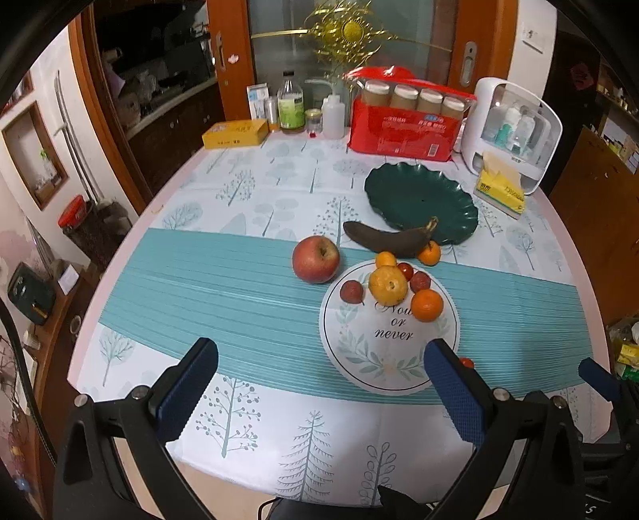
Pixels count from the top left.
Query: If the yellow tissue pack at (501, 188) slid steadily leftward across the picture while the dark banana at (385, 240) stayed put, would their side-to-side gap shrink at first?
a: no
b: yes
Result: b
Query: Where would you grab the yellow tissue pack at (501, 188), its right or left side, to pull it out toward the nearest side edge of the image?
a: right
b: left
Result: a
